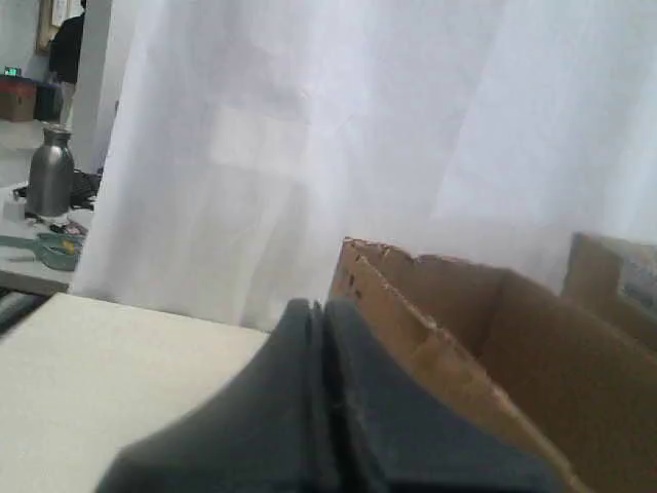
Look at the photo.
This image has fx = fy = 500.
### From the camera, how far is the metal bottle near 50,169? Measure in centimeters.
93.7 cm, roughly.

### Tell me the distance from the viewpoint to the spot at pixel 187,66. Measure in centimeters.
About 62.8 cm.

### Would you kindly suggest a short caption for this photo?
Gripper view of a cluttered workspace

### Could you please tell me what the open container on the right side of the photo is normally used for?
It is normally used for storing or carrying things.

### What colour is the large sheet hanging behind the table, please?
White

